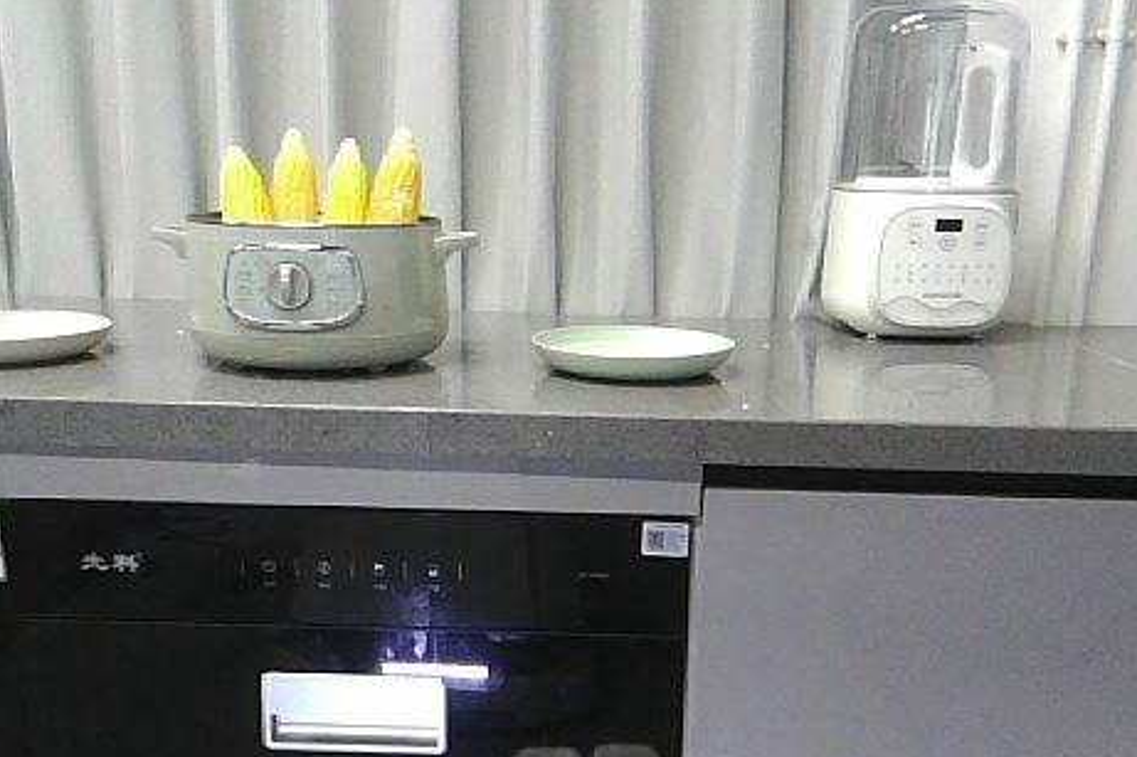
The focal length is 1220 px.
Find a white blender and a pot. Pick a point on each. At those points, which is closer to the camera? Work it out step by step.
White blender: pixel (921, 225), depth ≈ 138.2 cm
Pot: pixel (284, 297), depth ≈ 104.6 cm
Compare the depths: 104.6 < 138.2
Closer: pot
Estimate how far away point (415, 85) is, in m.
1.49
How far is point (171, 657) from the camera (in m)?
1.07
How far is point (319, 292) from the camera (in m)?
1.05
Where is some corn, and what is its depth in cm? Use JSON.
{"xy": [247, 200], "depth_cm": 116.5}
